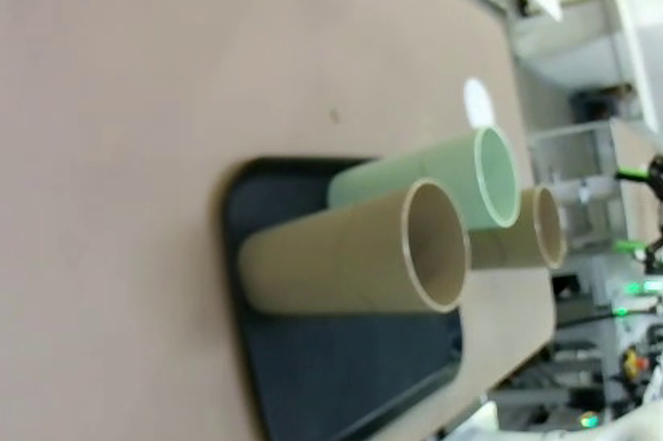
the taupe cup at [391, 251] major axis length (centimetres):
16.6
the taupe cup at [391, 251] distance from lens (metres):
0.348
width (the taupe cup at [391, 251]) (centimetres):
7.2
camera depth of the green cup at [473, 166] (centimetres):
44.7
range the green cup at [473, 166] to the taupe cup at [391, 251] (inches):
5.4
